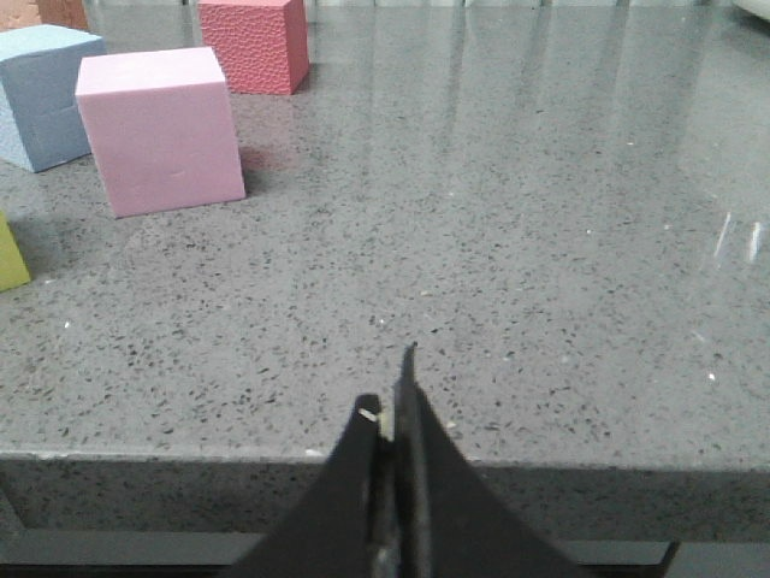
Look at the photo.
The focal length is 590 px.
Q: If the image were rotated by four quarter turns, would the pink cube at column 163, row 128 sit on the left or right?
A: Left
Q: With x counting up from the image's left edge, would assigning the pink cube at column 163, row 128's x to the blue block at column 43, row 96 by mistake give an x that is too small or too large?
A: Too large
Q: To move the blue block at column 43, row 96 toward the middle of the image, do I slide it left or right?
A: Right
